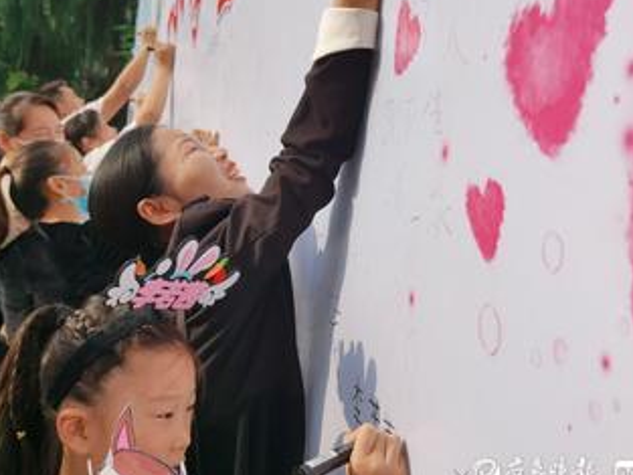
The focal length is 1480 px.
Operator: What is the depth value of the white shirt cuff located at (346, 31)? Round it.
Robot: 2.5 meters
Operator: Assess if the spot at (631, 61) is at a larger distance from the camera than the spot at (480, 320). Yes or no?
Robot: no
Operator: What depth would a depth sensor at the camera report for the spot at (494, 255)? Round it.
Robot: 2.1 meters
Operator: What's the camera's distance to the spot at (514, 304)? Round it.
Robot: 2.0 meters
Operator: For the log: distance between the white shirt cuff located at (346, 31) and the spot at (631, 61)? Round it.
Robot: 0.8 meters
